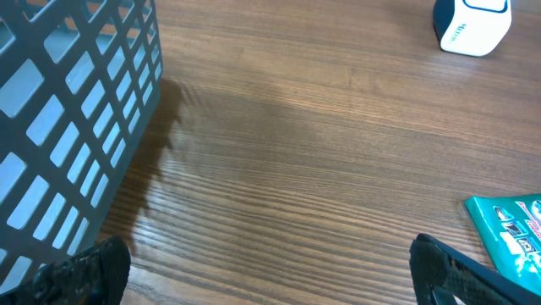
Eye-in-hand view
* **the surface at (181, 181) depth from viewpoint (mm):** 282
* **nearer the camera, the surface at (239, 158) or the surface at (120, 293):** surface at (120, 293)
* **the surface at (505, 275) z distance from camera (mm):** 255
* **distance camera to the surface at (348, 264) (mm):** 255
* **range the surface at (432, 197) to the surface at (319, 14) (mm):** 353
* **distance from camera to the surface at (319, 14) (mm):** 478
